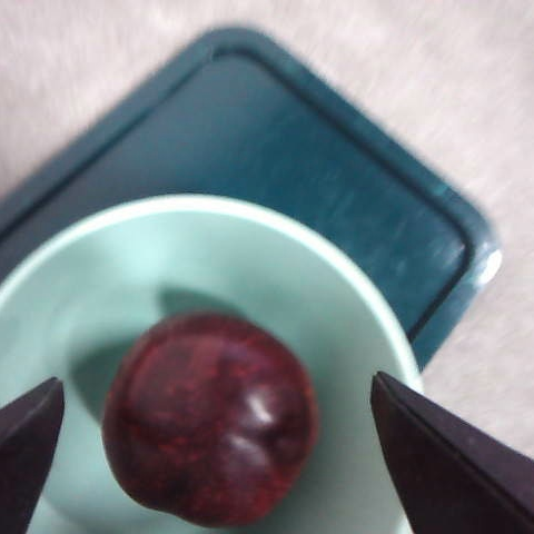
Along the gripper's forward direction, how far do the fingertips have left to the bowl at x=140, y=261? 5.9 centimeters.
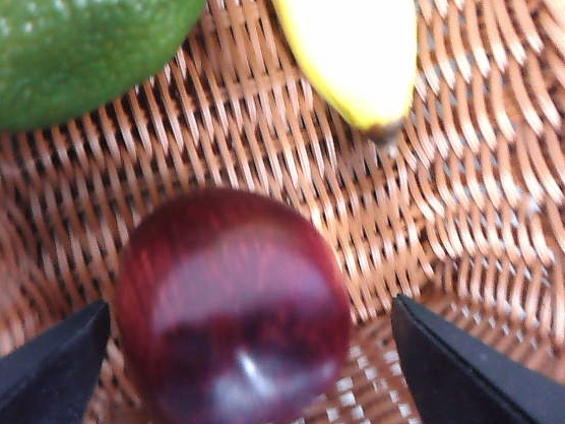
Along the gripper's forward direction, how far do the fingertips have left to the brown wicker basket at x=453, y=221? 4.2 centimeters.
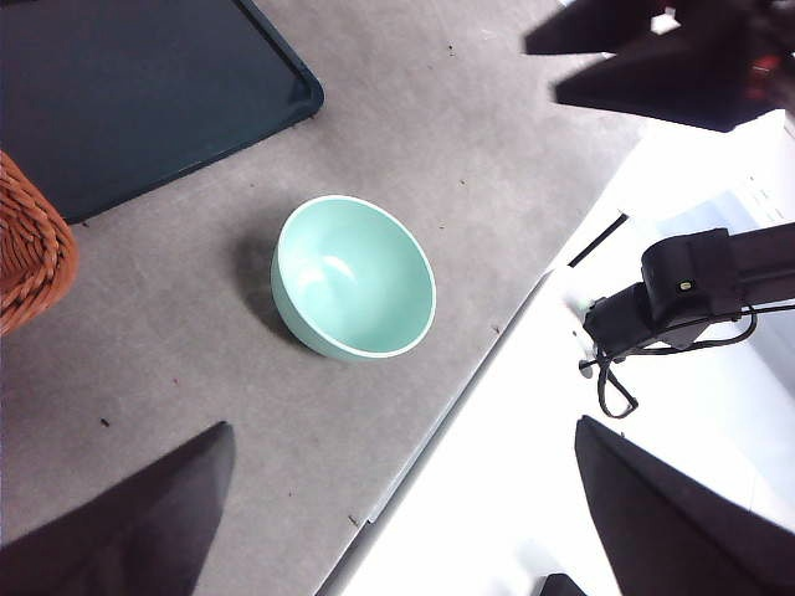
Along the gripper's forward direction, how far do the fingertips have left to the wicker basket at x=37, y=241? 16.1 centimeters.
